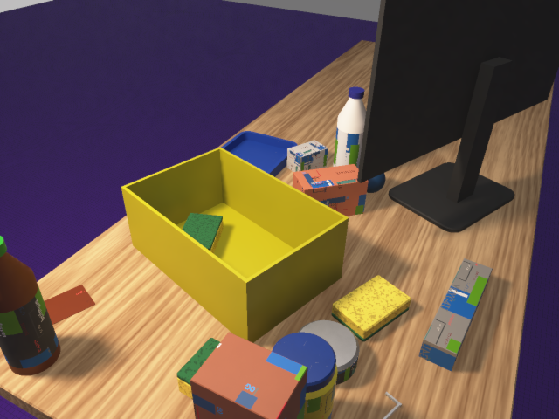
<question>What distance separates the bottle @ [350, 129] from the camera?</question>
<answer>Approximately 94.8 centimetres</answer>
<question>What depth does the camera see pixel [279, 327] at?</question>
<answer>Approximately 69.4 centimetres</answer>
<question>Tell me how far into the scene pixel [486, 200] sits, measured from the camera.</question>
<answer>Approximately 95.8 centimetres</answer>
